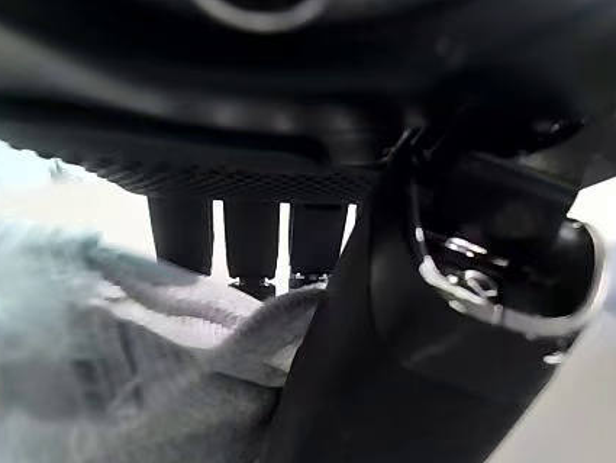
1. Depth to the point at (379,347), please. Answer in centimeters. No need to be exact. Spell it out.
Six centimetres.
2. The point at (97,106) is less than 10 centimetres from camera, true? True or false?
True.
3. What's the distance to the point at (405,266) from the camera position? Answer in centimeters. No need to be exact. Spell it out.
Five centimetres.
